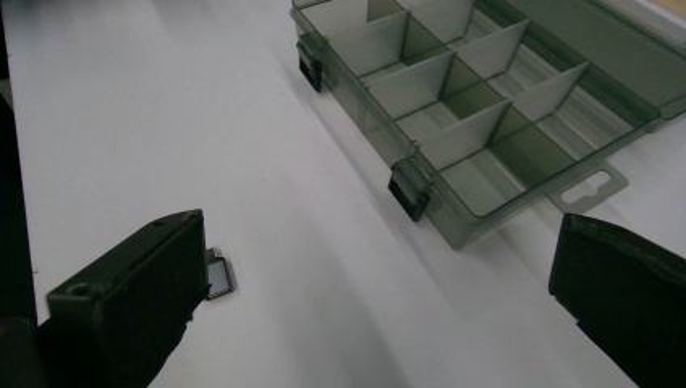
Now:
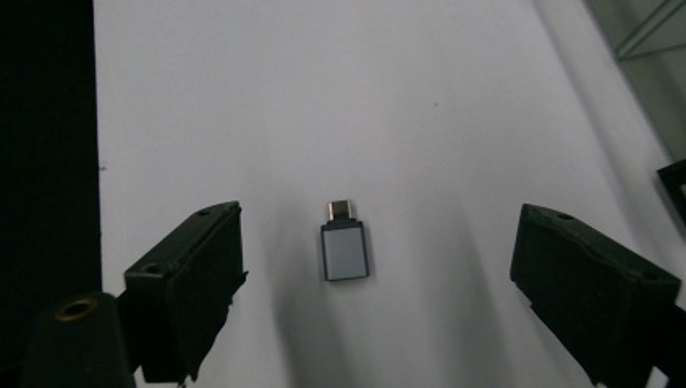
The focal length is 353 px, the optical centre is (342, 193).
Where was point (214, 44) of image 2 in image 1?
[114, 173]
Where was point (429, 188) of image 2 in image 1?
[266, 228]
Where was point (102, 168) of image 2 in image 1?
[35, 272]
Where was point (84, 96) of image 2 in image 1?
[17, 227]
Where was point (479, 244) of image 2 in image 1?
[301, 253]
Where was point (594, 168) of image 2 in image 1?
[361, 193]
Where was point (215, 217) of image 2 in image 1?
on the gripper
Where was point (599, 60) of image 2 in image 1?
[355, 134]
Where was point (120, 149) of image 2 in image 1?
[49, 256]
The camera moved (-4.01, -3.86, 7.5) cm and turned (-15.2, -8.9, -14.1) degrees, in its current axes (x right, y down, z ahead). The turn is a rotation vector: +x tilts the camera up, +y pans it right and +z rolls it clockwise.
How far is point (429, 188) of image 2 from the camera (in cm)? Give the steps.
In image 1: (266, 228)
Lens distortion: small
Corrected for the turn = (266, 228) rotated by (15.2, 8.9, 14.1) degrees = (326, 122)
Disparity in x = 326 - 429 = -103 px
Pixels from centre = 326 - 342 = -16 px
Depth = (focal length * move right - pixels from centre * move ahead) / disparity = (353 * (-4.01) - (-16) * 7.5) / (-103) = (-1415.53 - (-120)) / (-103) = -1295.53 / (-103) = 12.6 cm
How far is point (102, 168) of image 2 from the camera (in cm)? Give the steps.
In image 1: (35, 272)
Lens distortion: small
Corrected for the turn = (35, 272) rotated by (15.2, 8.9, 14.1) degrees = (122, 112)
Disparity in y = 112 - 168 = -56 px
Pixels from centre = 112 - 193 = -81 px
Depth = (focal length * move down - pixels from centre * move ahead) / disparity = (353 * (-3.86) - (-81) * 7.5) / (-56) = (-1362.58 - (-607.5)) / (-56) = -755.08 / (-56) = 13.5 cm
